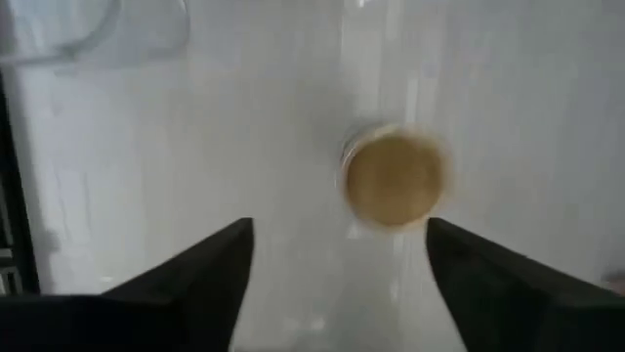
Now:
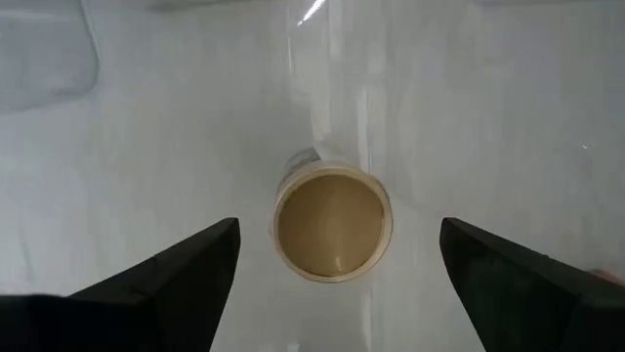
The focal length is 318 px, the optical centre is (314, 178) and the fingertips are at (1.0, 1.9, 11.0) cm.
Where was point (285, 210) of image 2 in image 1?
[352, 165]
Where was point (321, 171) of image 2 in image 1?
[387, 134]
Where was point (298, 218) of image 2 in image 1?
[362, 174]
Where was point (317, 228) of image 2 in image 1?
[378, 183]
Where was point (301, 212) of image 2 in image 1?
[365, 168]
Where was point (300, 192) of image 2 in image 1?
[367, 149]
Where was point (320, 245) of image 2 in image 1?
[378, 199]
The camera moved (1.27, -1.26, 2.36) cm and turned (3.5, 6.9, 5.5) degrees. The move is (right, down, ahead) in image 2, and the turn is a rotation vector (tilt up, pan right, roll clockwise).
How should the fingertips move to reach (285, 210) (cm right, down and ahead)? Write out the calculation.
Match in image 1: (352, 165)
Lens distortion: small
Corrected for the turn = (352, 165) rotated by (-3.5, -6.9, -5.5) degrees = (313, 183)
Shift in x = 313 − 285 = 28 px
Pixels from centre = 313 − 314 = -1 px
Depth = (focal length × move right − pixels from centre × move ahead) ÷ shift = (318 × 1.27 − (-1) × 2.36) ÷ 28 = (403.86 − (-2.36)) ÷ 28 = 406.22 ÷ 28 = 14.5 cm
Right of the camera = (x − centre x) × depth ÷ focal length = (285 − 314) × 14.5 ÷ 318 = -1.3 cm
Down from the camera = (y − centre y) × depth ÷ focal length = (210 − 178) × 14.5 ÷ 318 = 1.5 cm
Offset = (right, down, depth) − fingertips = (-1.3, 1.5, 14.5) − (1.0, 1.9, 11.0) = (-2.3, -0.4, 3.5) cm
Between the fingers? no
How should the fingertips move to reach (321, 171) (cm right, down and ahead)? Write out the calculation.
Match in image 1: (387, 134)
Lens distortion: small
Corrected for the turn = (387, 134) rotated by (-3.5, -6.9, -5.5) degrees = (344, 150)
Shift in x = 344 − 321 = 23 px
Pixels from centre = 344 − 314 = 30 px
Depth = (focal length × move right − pixels from centre × move ahead) ÷ shift = (318 × 1.27 − 30 × 2.36) ÷ 23 = (403.86 − 70.8) ÷ 23 = 333.06 ÷ 23 = 14.5 cm
Right of the camera = (x − centre x) × depth ÷ focal length = (321 − 314) × 14.5 ÷ 318 = 0.3 cm
Down from the camera = (y − centre y) × depth ÷ focal length = (171 − 178) × 14.5 ÷ 318 = -0.3 cm
Offset = (right, down, depth) − fingertips = (0.3, -0.3, 14.5) − (1.0, 1.9, 11.0) = (-0.7, -2.2, 3.5) cm
Between the fingers? no
